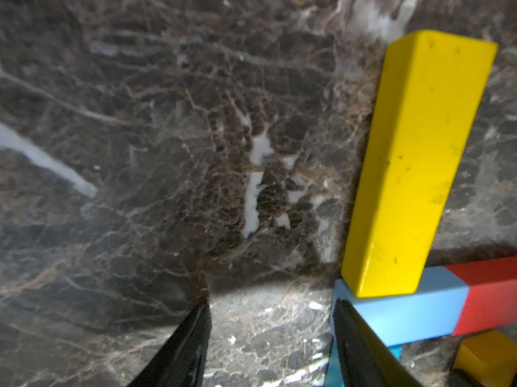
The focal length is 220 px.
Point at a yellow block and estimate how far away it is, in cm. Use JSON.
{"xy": [437, 65], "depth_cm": 6.5}
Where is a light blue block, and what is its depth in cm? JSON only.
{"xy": [419, 316], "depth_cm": 9.7}
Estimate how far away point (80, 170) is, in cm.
6.8
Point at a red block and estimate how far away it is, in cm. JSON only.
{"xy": [514, 284], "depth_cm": 10.4}
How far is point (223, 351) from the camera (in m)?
0.10
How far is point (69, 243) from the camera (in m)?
0.07
